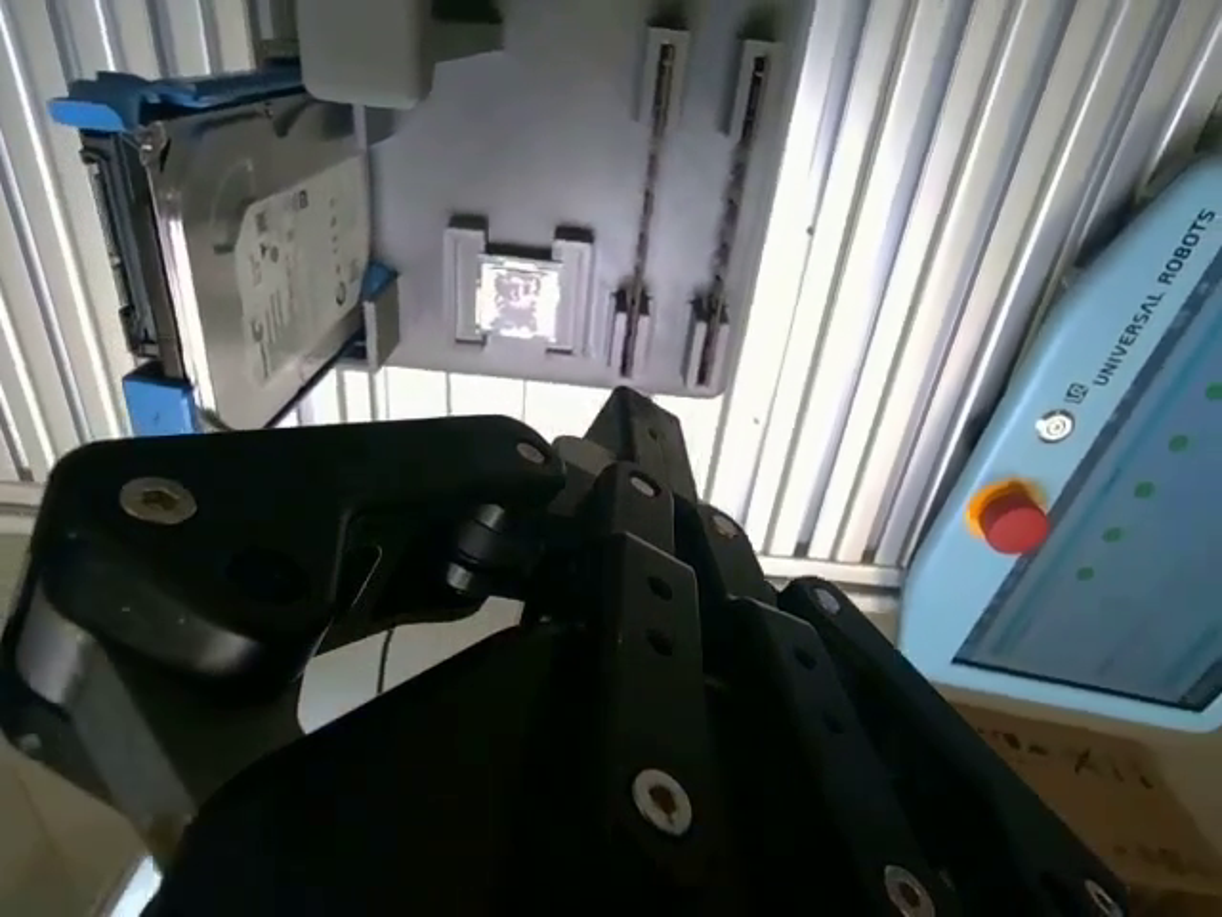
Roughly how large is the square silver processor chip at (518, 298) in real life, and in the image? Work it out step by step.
True size ≈ 3.8 cm
Opposite edges: (476, 293), (559, 303)
Size in pixels = √((559 − 476)² + (303 − 293)²) = 84 px
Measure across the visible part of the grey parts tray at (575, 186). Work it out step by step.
True size ≈ 17.1 cm
Opposite edges: (371, 162), (768, 204)
Size in pixels = √((768 − 371)² + (204 − 162)²) = 399 px
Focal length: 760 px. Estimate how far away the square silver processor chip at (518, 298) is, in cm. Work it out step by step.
Depth = focal length × true size / size in pixels = 760 × 3.8 / 84 = 34.4 cm
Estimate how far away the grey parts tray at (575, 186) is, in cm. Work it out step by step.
Depth = focal length × true size / size in pixels = 760 × 17.1 / 399 = 32.6 cm
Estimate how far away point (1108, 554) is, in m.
0.39
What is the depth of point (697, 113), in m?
0.31
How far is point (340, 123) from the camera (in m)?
0.28
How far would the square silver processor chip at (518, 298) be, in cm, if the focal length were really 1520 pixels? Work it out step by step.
Depth = focal length × true size / size in pixels = 1520 × 3.8 / 84 = 68.8 cm
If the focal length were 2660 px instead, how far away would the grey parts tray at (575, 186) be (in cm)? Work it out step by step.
Depth = focal length × true size / size in pixels = 2660 × 17.1 / 399 = 114.0 cm
